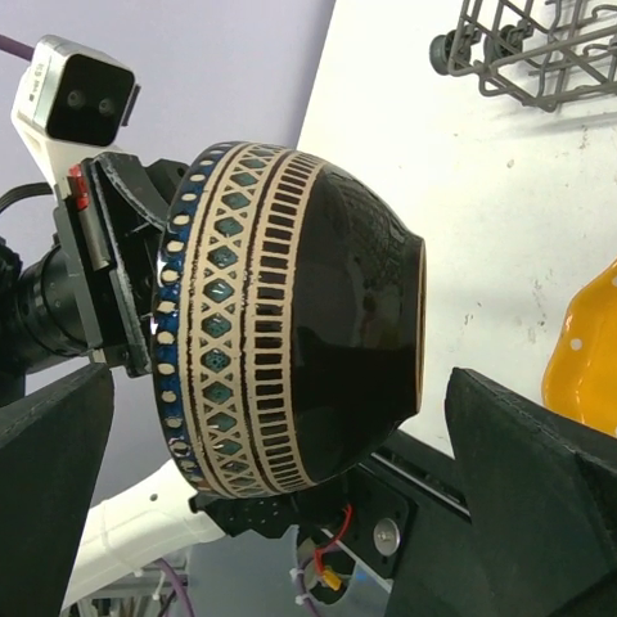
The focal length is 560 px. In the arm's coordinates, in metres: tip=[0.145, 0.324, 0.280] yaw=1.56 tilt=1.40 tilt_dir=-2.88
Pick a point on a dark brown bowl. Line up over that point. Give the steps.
Dark brown bowl: at (288, 314)
Going straight down, the gripper lands at: (279, 375)
Gap right in the picture ≈ 0.024 m
Gap up in the picture ≈ 0.007 m
Picture right, in the arm's axes = (cos(yaw), sin(yaw)) = (cos(1.56), sin(1.56)) = (0.011, 1.000)
Picture up, in the arm's axes = (-sin(yaw), cos(yaw)) = (-1.000, 0.011)
Move = gap right * picture right + gap up * picture up = 0.024 * (0.011, 1.000) + 0.007 * (-1.000, 0.011) = (-0.007, 0.024) m
Target = tip + move = (0.145, 0.324) + (-0.007, 0.024) = (0.138, 0.348) m
Length of the move = sqrt((-0.007)^2 + 0.024^2) = 0.025 m
Already lined up (within 0.02 m)? 0.025 >= 0.02, so no
